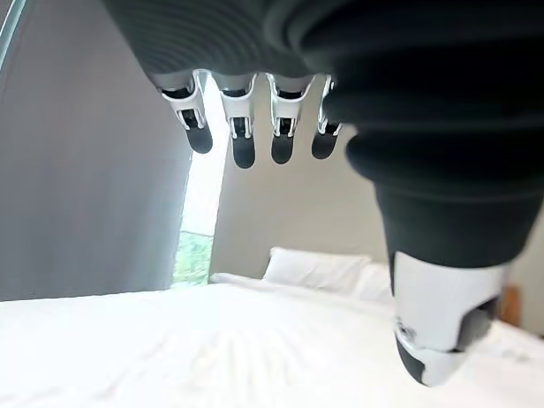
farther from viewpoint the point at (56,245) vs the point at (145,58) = The point at (56,245).
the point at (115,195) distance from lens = 1206mm.
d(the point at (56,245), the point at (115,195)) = 272mm.
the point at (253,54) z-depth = 79mm.
